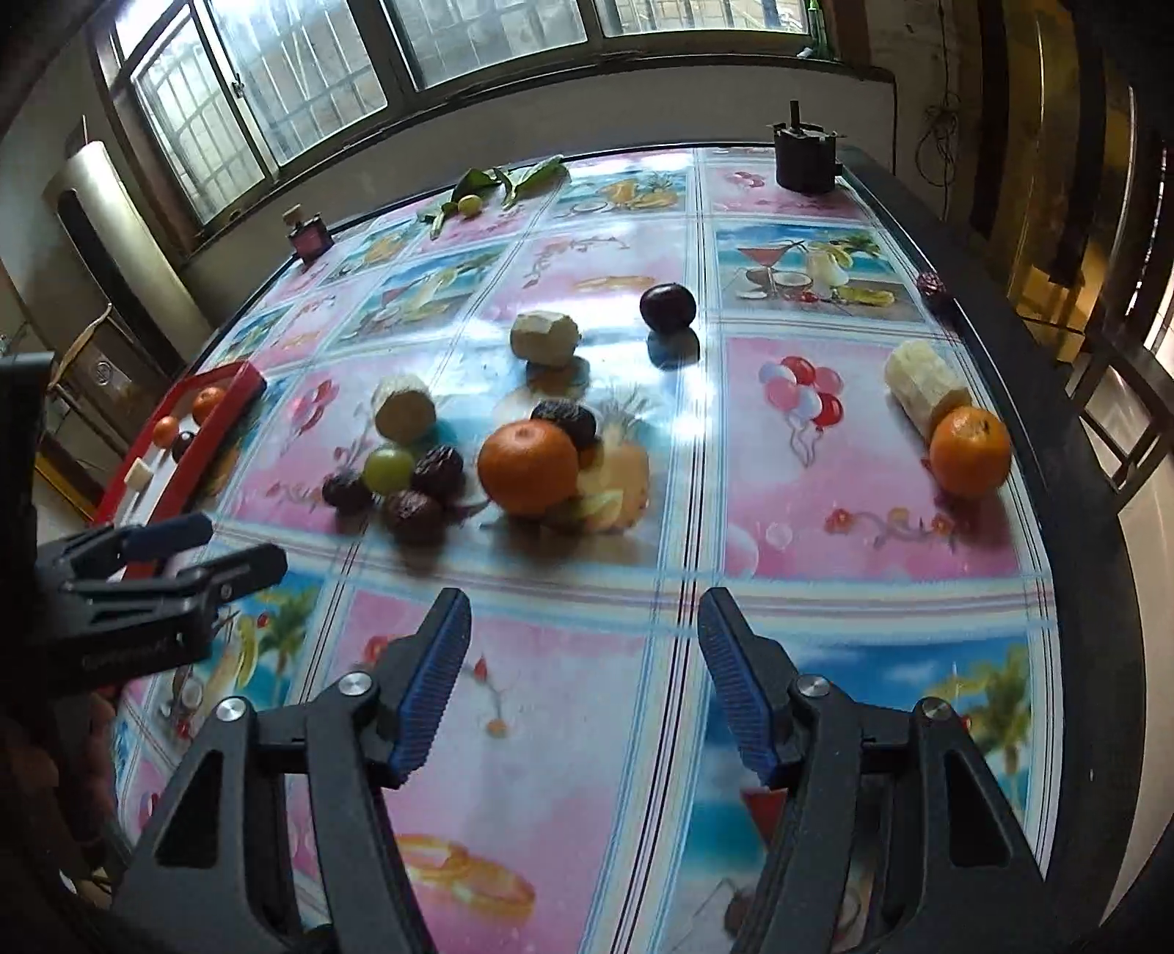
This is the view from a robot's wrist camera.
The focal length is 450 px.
Does the orange at x=527, y=465 have a width larger than 2.4 inches?
Answer: no
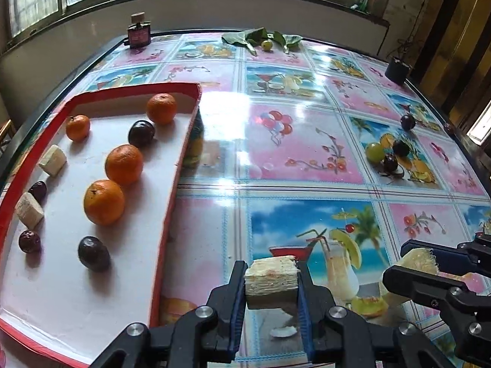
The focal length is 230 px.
Does the pale cut chunk at x=272, y=278 have a width larger than 0.5 inches?
Answer: yes
